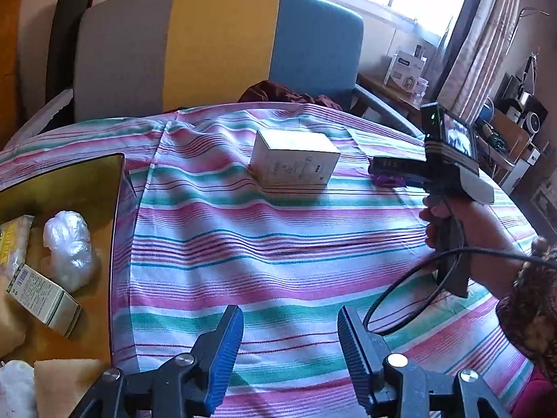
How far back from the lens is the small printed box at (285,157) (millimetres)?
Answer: ~275 millimeters
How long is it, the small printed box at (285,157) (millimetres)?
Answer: ~106 millimeters
